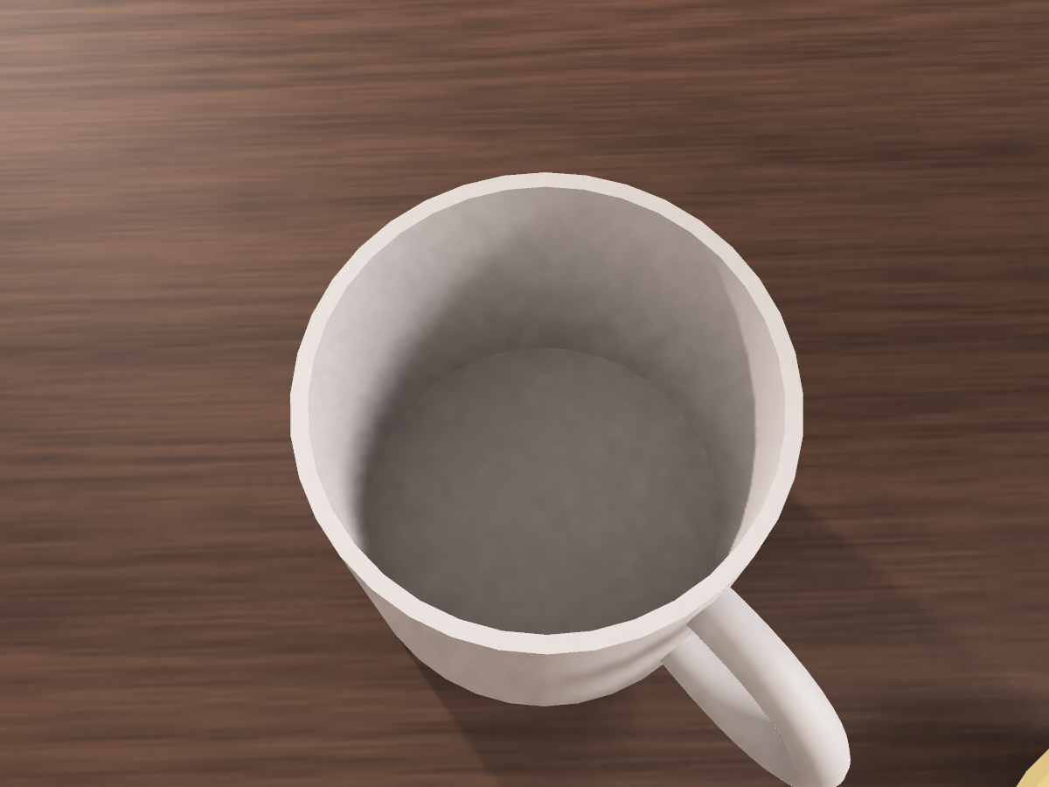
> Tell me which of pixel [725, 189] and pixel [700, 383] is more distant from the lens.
Pixel [725, 189]
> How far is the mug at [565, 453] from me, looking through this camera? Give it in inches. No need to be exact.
~11 in
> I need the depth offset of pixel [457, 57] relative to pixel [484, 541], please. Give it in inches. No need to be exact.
~2 in
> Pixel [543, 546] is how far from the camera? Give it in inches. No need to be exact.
~10 in
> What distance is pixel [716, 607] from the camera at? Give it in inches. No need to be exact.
~8 in
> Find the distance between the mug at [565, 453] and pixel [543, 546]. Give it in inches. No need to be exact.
~1 in
